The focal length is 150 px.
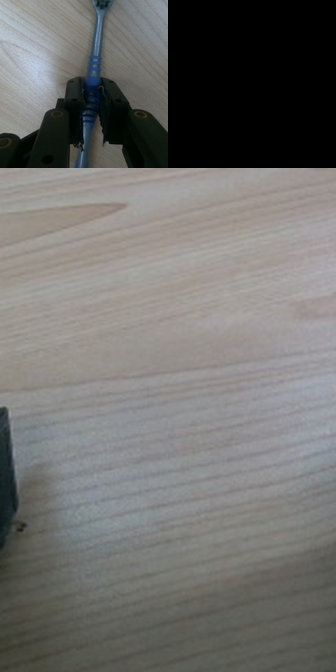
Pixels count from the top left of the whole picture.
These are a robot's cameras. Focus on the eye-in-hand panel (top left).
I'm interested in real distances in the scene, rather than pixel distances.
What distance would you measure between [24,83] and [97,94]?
52mm

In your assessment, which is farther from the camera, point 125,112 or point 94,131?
point 94,131

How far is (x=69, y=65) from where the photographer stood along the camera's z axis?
0.334 feet

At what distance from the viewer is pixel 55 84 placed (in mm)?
105

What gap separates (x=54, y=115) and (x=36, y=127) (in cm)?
5.5

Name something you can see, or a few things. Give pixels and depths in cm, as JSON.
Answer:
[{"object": "toothbrush", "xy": [94, 66], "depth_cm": 8.6}]

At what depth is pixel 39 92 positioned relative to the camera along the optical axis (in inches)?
4.18

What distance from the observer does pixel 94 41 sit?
0.10m

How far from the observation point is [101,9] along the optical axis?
0.294ft

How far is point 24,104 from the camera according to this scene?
0.356 feet

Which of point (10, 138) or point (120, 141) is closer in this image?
point (10, 138)

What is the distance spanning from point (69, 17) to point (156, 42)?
0.06 meters

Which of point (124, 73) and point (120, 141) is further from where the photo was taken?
point (124, 73)

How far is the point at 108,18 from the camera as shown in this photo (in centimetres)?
9.4

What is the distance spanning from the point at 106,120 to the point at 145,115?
1.8 centimetres

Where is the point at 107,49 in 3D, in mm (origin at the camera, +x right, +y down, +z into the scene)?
(15, -23, 100)

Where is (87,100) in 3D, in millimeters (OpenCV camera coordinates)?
(2, 9, 88)

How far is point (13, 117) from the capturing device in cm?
11.1
